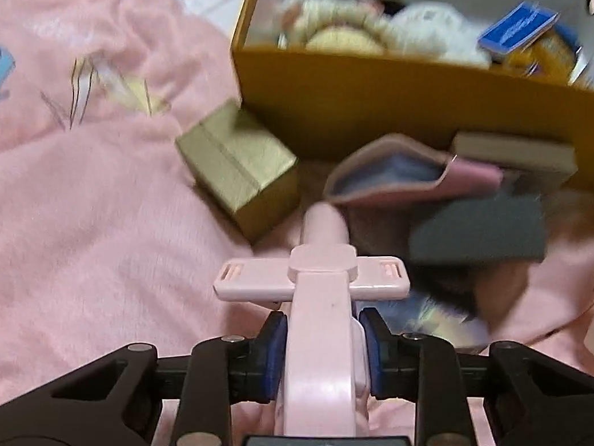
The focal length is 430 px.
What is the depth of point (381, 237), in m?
0.25
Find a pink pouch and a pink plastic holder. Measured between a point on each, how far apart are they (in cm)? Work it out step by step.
Pink pouch: pixel (394, 172), depth ~ 22.0 cm
Pink plastic holder: pixel (324, 389), depth ~ 10.1 cm
Difference in the image plane ~ 7.6 cm
Depth difference = 22.0 - 10.1 = 11.9 cm
Straight-line distance = sqrt(difference in the image plane**2 + depth difference**2) = sqrt(7.6**2 + 11.9**2) = 14.1 cm
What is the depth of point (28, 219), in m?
0.17
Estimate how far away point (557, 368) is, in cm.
8.0
